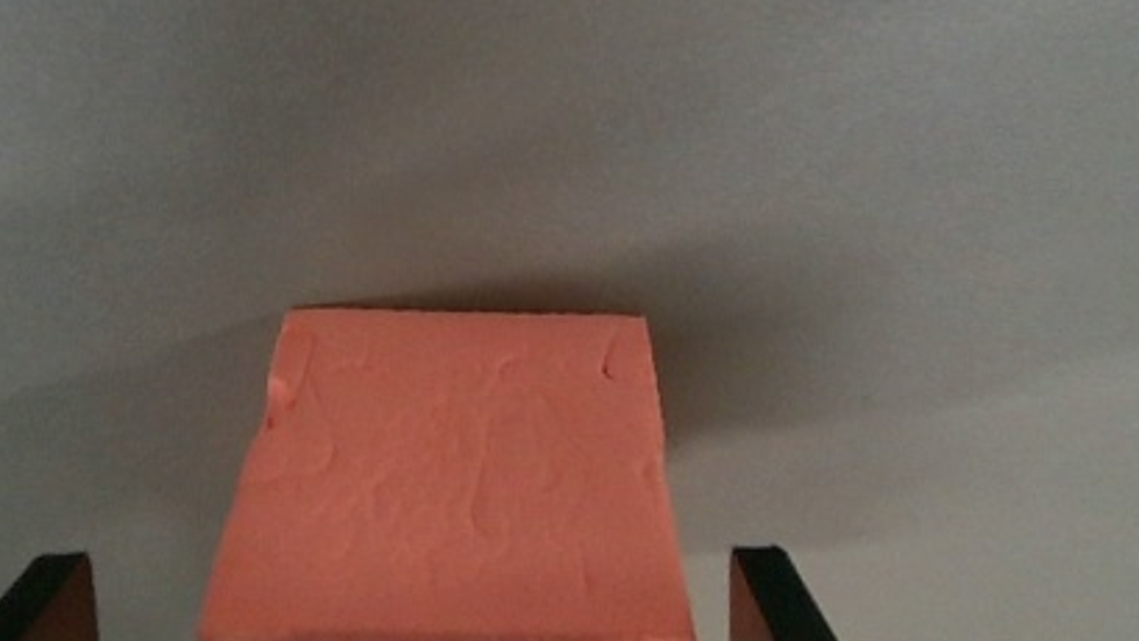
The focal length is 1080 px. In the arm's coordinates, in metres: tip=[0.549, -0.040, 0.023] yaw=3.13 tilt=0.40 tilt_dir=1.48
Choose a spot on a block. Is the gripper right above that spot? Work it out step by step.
Block: at (452, 578)
Where the gripper would land: (415, 569)
Error right in the picture: about 0.008 m
Error up in the picture: about 0.027 m
Picture right, in the arm's axes = (cos(yaw), sin(yaw)) = (cos(3.13), sin(3.13)) = (-1.000, 0.012)
Picture up, in the arm's axes = (-sin(yaw), cos(yaw)) = (-0.012, -1.000)
Move = error right * picture right + error up * picture up = 0.008 * (-1.000, 0.012) + 0.027 * (-0.012, -1.000) = (-0.008, -0.027) m
New position = tip + move = (0.549, -0.040) + (-0.008, -0.027) = (0.541, -0.067) m
Length of the move = sqrt((-0.008)^2 + (-0.027)^2) = 0.028 m
Lined up (within 0.02 m)? 0.028 >= 0.02, so no
